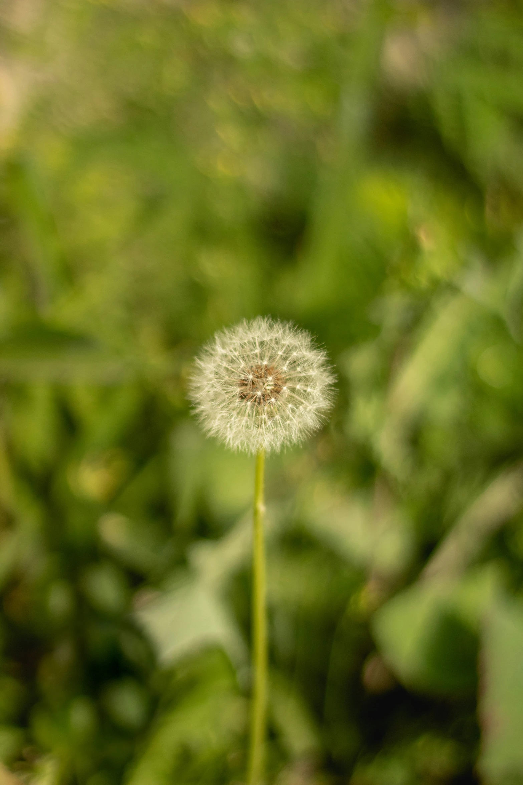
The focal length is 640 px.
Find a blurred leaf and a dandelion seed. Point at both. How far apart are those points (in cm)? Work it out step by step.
Blurred leaf: pixel (437, 631), depth ≈ 27.5 cm
Dandelion seed: pixel (261, 385), depth ≈ 17.8 cm
Gap across the image ≈ 12.9 cm
Depth gap = 27.5 − 17.8 = 9.7 cm
Distance = √(gap across the image² + depth gap²) = √(12.9² + 9.7²) = 16.1 cm
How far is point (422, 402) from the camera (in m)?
0.302
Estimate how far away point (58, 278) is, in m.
0.338
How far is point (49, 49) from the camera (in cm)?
35.7
